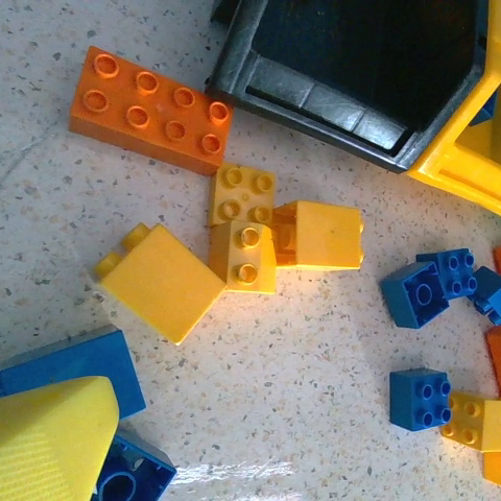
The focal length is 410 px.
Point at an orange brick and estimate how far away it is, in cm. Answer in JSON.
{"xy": [153, 110], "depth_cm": 17.3}
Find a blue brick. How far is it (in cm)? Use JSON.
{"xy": [421, 399], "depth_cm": 24.1}
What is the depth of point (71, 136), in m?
0.173
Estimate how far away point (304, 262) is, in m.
0.193
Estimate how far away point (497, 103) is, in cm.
32.6
